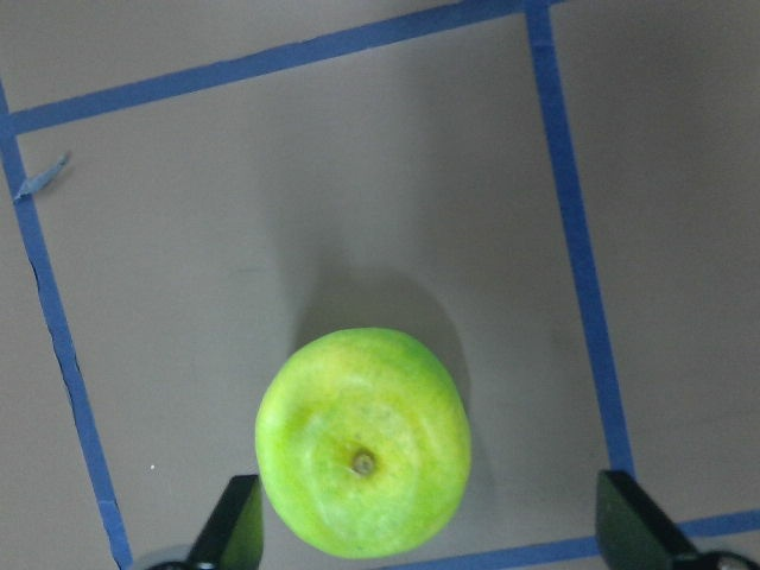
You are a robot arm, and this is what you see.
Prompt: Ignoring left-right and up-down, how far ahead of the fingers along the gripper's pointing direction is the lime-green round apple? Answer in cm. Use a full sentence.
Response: The lime-green round apple lies ahead of the gripper tips, along the gripper axis, by 3 centimetres.

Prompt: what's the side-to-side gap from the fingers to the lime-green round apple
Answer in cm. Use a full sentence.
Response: The lateral move that lines the hand up with the lime-green round apple is 2 centimetres left.

